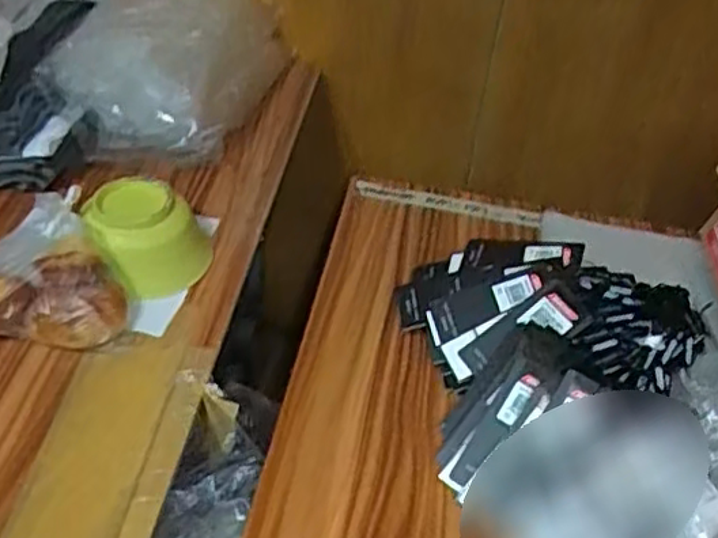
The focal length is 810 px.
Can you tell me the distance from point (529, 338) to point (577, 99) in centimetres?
55.2

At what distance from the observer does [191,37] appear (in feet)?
2.995

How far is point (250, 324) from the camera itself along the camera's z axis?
1316 millimetres

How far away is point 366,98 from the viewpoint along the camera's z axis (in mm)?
1149

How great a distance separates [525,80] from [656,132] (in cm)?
20.2

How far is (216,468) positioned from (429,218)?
35.3cm

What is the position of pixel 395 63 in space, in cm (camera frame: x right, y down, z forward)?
(5.0, -28.5, 111.4)

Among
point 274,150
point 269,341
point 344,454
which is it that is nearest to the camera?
point 344,454

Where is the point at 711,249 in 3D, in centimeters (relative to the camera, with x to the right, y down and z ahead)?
(35.9, -2.0, 81.7)

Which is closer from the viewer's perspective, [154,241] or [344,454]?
[344,454]

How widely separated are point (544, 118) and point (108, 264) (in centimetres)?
66.6

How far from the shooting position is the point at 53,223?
0.719 meters

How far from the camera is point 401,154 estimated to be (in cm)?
115.5

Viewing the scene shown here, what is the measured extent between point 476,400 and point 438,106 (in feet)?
1.930

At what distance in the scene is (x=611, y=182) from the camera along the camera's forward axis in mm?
1162

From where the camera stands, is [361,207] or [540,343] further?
[361,207]

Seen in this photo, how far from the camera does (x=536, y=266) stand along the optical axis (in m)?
0.720

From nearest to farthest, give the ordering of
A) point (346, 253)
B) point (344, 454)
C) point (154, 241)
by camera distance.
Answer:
1. point (344, 454)
2. point (154, 241)
3. point (346, 253)

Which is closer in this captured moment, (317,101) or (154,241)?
(154,241)

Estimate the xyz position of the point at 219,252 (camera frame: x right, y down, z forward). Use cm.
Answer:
(-13.7, -1.7, 79.1)

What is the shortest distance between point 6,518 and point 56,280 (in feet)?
0.647

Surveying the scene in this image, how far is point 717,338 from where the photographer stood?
2.415 feet

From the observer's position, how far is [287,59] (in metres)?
1.153
